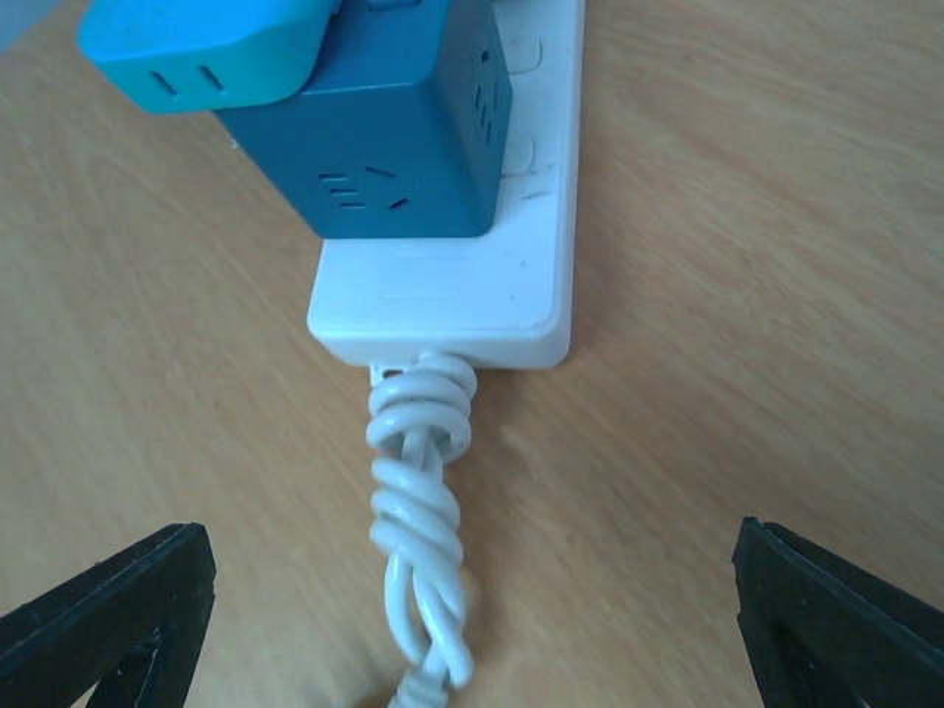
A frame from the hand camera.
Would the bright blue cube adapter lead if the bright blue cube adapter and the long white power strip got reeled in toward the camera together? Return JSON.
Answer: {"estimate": "yes"}
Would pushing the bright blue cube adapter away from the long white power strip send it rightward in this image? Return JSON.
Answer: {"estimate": "no"}
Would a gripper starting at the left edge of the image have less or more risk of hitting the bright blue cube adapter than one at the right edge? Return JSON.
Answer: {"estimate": "more"}
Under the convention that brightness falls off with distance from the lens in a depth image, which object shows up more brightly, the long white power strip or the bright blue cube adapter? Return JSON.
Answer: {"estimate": "the bright blue cube adapter"}
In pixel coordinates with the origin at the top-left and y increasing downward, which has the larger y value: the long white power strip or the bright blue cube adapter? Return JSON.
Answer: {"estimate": "the long white power strip"}
